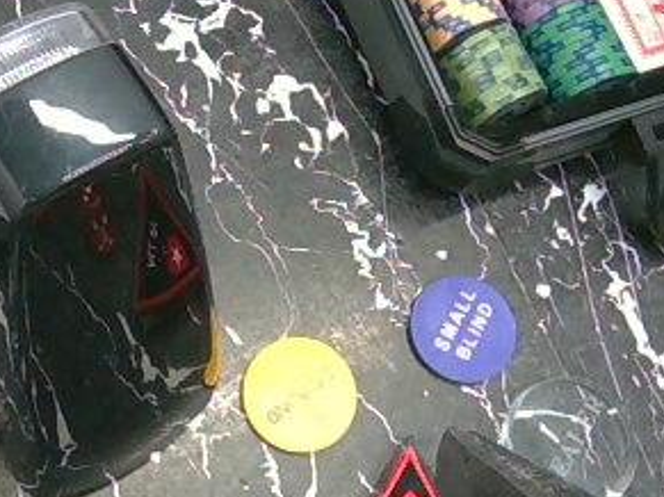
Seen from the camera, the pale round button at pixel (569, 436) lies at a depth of 39.4 centimetres.
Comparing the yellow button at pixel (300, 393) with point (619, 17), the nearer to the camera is the yellow button at pixel (300, 393).
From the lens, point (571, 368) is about 41.1 centimetres away.
